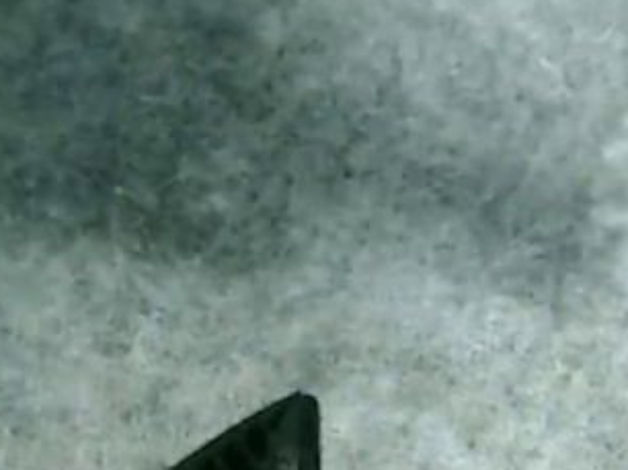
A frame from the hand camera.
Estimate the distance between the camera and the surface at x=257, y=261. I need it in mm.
147
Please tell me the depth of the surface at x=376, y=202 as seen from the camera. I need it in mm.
145
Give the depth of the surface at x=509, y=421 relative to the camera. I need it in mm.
150
